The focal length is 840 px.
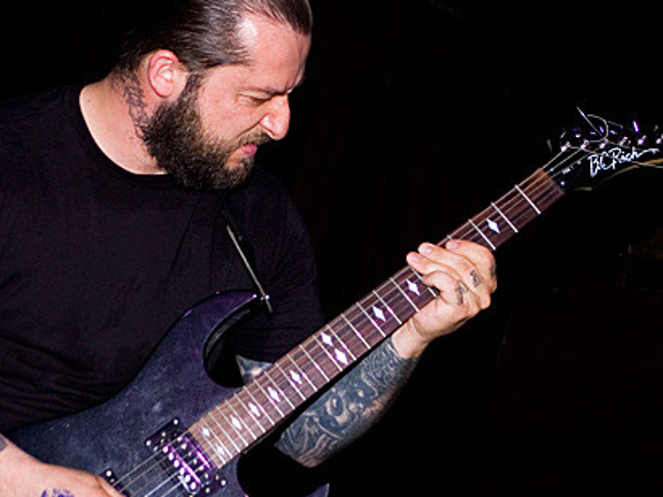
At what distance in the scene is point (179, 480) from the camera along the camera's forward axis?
6.16 ft

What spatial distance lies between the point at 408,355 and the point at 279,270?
0.45 metres

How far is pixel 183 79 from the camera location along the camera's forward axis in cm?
206

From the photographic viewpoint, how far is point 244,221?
2292 mm

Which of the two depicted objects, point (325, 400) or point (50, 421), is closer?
point (50, 421)

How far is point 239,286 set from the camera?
2.24 metres

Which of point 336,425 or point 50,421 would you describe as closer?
point 50,421

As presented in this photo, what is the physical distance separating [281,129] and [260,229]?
12.4 inches

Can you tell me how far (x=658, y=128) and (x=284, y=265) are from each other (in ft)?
3.36

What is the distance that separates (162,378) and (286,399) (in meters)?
0.30

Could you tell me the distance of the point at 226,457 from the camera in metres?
1.91

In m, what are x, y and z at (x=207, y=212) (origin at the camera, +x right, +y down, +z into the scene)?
(-0.33, -0.10, 2.22)

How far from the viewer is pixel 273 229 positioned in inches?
92.3

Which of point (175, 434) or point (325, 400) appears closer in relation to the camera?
point (175, 434)

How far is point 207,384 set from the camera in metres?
1.98

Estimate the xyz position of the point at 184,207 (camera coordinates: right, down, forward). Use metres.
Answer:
(-0.38, -0.11, 2.16)

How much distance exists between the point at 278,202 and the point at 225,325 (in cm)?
49

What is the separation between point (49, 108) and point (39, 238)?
1.15 ft

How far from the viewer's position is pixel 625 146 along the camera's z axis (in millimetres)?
2152

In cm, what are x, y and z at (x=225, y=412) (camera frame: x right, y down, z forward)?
(-25, 39, 196)

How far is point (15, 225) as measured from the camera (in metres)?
1.92
